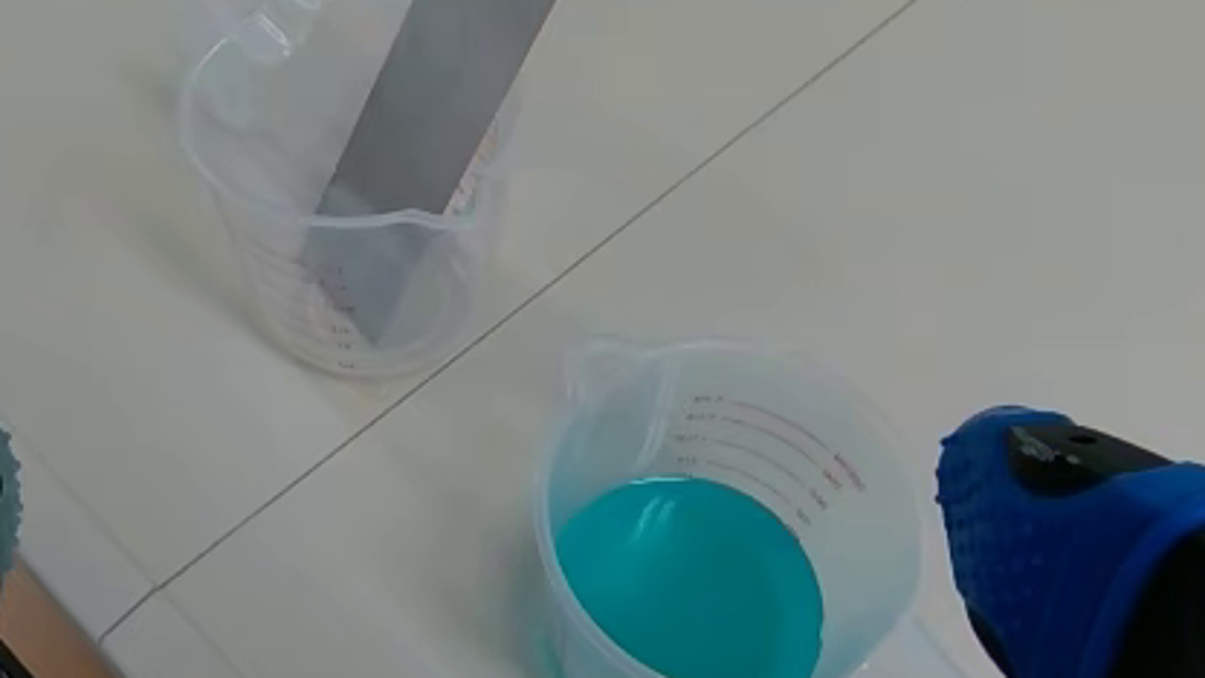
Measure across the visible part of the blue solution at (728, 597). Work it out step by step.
Physical span ≈ 7.7 cm
Endpoints: (574, 519), (820, 643)
Span in the image = √((820 - 574)² + (643 - 519)²) = 275 px
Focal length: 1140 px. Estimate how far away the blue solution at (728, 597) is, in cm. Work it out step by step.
Depth = focal length · physical span / span in the image = 1140 · 7.7 / 275 = 31.9 cm
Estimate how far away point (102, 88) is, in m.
0.41
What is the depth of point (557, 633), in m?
0.30
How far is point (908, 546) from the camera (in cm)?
27.2
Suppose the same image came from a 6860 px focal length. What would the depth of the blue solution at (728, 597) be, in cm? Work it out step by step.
Depth = focal length · physical span / span in the image = 6860 · 7.7 / 275 = 192.1 cm
